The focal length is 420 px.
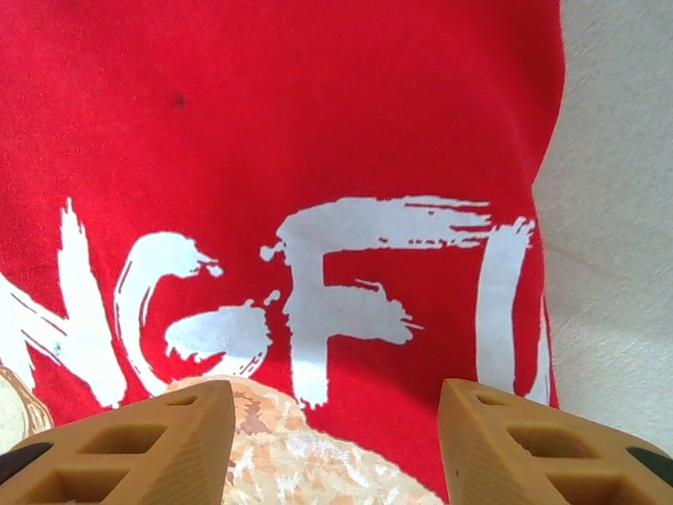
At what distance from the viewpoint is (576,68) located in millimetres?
97

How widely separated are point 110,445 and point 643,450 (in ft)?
0.283

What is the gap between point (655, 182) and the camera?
10.0 cm

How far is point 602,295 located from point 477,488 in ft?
0.221

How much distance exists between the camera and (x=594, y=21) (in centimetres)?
9.4

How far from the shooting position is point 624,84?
96 millimetres

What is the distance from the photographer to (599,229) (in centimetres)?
10.6

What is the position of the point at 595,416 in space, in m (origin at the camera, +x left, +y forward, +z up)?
(-0.076, 0.120, -0.048)

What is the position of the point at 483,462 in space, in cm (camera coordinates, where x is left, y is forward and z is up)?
(-2.5, 6.8, -3.5)

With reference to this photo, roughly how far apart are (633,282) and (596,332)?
17mm

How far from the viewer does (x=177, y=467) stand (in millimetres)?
64

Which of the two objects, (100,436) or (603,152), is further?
(603,152)

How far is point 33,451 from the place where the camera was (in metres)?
0.062

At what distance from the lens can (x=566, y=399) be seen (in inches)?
4.73

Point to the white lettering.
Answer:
(347, 296)

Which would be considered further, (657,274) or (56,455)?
(657,274)

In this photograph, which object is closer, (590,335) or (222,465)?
(222,465)

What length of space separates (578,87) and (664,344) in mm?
72
